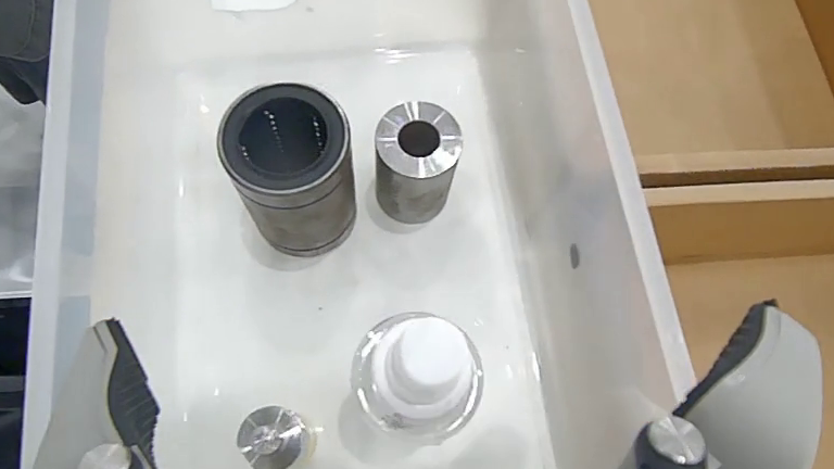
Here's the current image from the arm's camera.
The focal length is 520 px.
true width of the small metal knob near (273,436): 2.4 cm
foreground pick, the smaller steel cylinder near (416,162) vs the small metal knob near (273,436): The small metal knob
